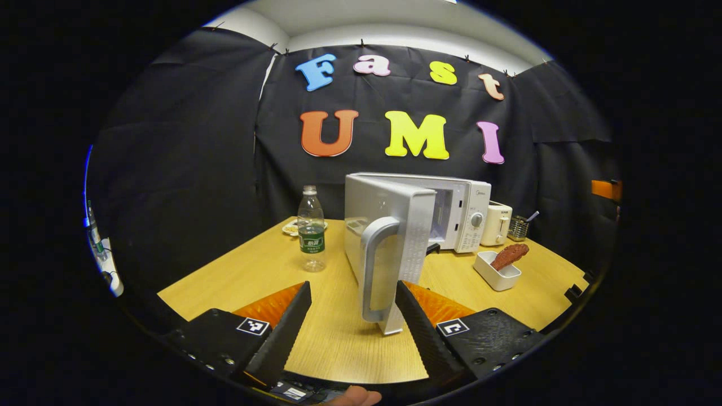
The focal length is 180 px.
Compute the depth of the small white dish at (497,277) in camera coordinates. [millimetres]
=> 271mm.
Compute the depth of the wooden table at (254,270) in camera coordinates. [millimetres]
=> 350mm.
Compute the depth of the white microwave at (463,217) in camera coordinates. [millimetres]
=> 440mm.
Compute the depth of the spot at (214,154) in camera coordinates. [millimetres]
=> 594mm.
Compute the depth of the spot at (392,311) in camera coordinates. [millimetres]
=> 179mm.
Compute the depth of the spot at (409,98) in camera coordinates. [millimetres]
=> 801mm.
